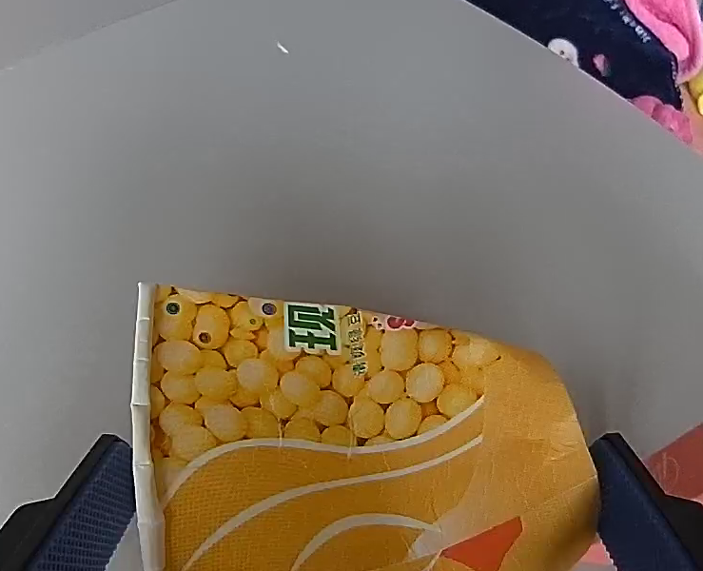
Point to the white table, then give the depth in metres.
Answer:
(169, 166), 0.212 metres

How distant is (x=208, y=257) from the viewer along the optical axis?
0.629 ft

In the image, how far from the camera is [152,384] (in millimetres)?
102

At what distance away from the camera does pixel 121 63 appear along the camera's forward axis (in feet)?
0.797

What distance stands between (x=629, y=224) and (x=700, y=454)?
0.181 metres

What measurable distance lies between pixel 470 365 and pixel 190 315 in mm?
55

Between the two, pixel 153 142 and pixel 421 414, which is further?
pixel 153 142

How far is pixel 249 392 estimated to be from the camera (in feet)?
0.342

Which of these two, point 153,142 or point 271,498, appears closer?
point 271,498

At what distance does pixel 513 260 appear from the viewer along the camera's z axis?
0.234 meters

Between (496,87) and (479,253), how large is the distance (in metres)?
0.142

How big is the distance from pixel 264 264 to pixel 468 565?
0.128m

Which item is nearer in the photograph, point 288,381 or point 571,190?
point 288,381

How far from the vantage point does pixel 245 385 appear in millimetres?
105

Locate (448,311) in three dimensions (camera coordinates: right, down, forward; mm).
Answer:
(34, 9, 207)

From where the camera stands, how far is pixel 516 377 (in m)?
0.113

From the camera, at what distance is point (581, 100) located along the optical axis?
0.349 metres

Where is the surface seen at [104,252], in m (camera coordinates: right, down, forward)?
(-0.081, -0.011, 0.181)

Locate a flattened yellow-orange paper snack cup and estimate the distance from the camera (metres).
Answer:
[350, 501], 0.096 metres
